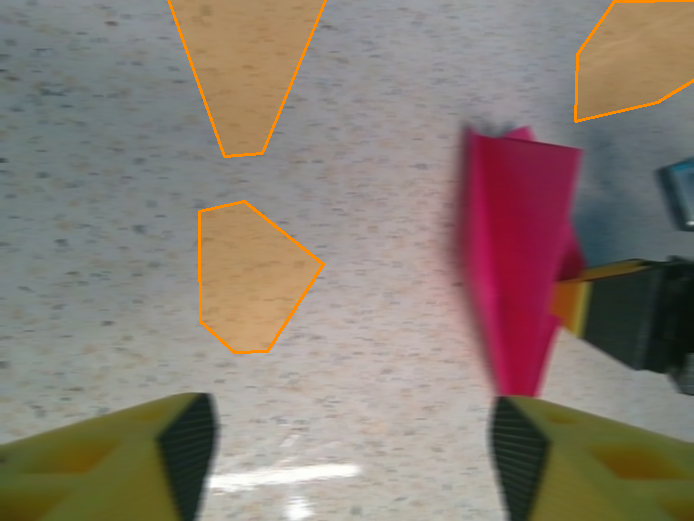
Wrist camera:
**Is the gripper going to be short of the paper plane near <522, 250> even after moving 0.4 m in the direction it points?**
No

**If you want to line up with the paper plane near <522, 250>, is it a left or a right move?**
Right

